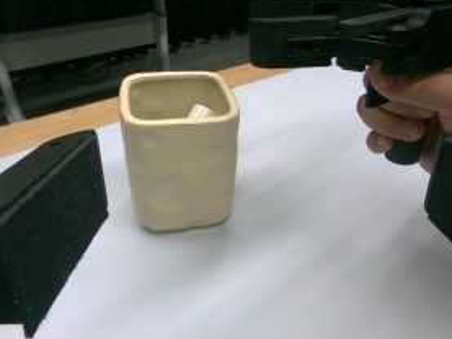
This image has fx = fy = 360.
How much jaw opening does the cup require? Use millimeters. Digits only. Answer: 80
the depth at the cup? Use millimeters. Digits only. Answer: 246
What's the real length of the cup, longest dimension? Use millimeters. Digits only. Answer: 128
